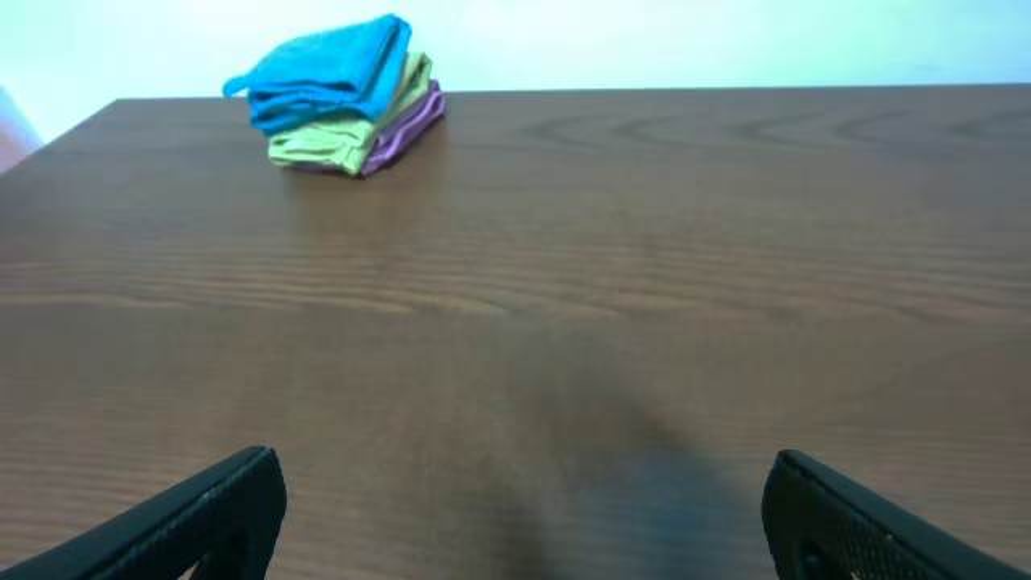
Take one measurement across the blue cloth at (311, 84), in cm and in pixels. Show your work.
Actual size ≈ 13.5 cm
Opposite edges: (248, 101), (403, 61)
Size in the image = sqrt((403 - 248)^2 + (101 - 61)^2) = 160 px
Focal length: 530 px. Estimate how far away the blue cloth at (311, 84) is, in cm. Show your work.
Distance = focal length * actual size / size in the image = 530 * 13.5 / 160 = 44.7 cm
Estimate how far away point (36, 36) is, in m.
0.624
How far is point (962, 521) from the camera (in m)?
0.228
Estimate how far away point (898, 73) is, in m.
0.568
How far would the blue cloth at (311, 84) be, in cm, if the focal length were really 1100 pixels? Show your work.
Distance = focal length * actual size / size in the image = 1100 * 13.5 / 160 = 92.8 cm
